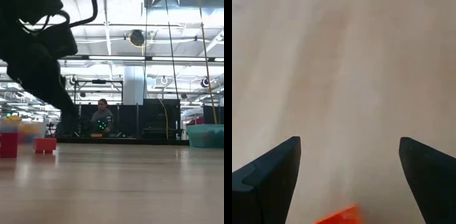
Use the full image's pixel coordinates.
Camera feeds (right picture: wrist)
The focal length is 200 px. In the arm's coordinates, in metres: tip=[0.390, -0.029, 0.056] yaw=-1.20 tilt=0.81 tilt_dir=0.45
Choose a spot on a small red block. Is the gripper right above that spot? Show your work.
Small red block: pixel (339, 215)
Spot straight below the gripper: (350, 170)
Offset right in the picture ≈ -0.010 m
Offset up in the picture ≈ -0.033 m
Picture right, in the arm's axes = (cos(yaw), sin(yaw)) = (cos(-1.20), sin(-1.20)) = (0.362, -0.932)
Picture up, in the arm's axes = (-sin(yaw), cos(yaw)) = (0.932, 0.362)
Move = offset right * picture right + offset up * picture up = -0.010 * (0.362, -0.932) + (-0.033) * (0.932, 0.362) = (-0.034, -0.003) m
Target = tip + move = (0.390, -0.029) + (-0.034, -0.003) = (0.356, -0.032) m
Length of the move = sqrt((-0.034)^2 + (-0.003)^2) = 0.034 m
Lined up (within 0.02 m)? 0.034 >= 0.02, so no
